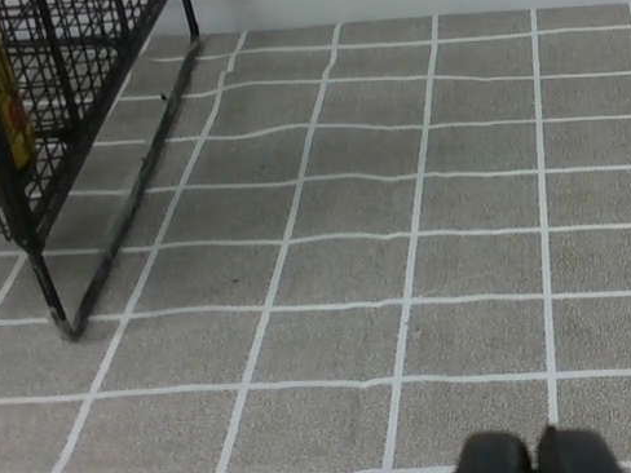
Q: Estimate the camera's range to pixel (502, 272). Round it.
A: 41 cm
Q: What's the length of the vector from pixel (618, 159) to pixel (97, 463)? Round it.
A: 23 cm
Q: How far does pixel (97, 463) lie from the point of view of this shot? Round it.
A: 36 cm
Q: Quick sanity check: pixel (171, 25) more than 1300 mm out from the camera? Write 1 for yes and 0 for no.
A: 0
